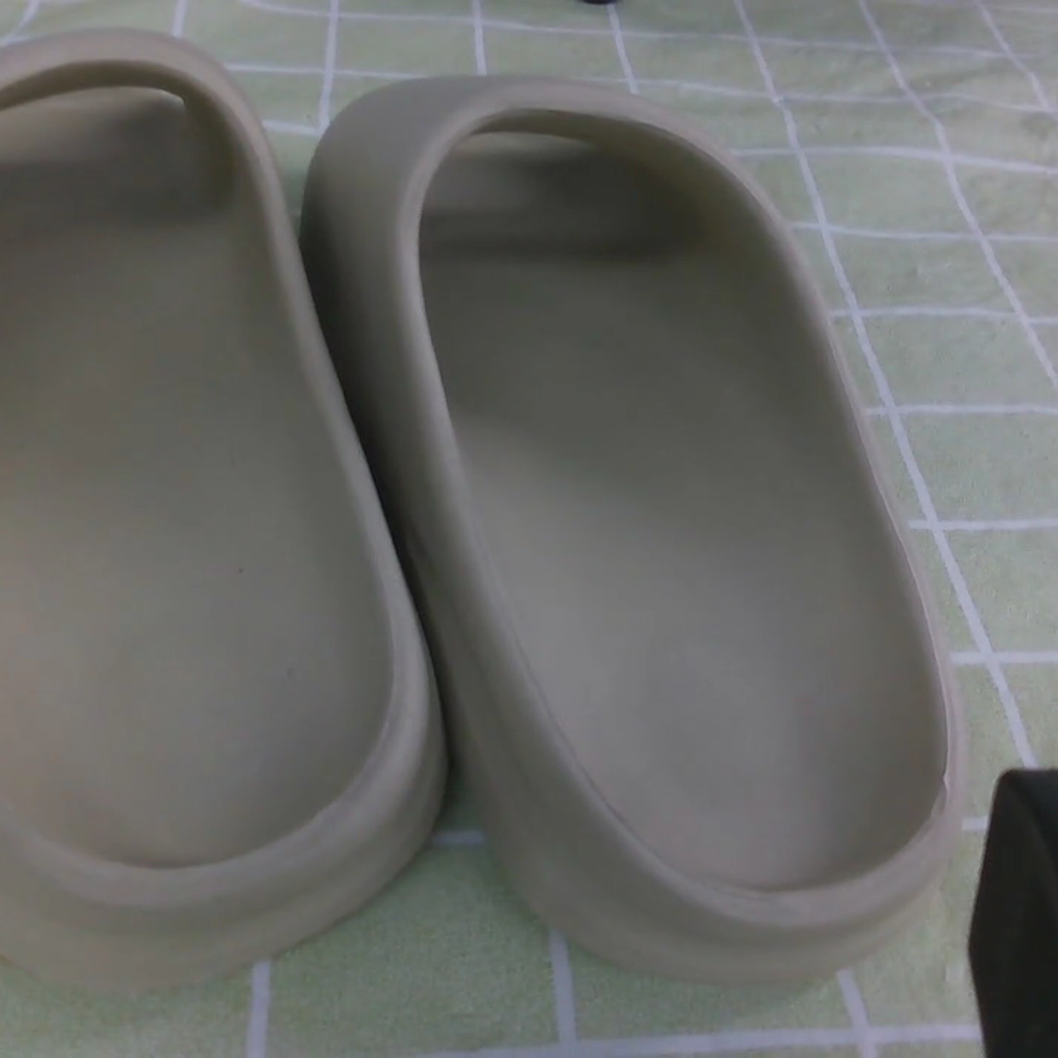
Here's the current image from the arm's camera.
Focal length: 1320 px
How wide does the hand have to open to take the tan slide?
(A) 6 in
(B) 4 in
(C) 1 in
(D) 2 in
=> (B) 4 in
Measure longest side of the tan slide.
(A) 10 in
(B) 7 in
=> (B) 7 in
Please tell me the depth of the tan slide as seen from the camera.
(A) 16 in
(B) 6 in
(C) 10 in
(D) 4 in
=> (C) 10 in
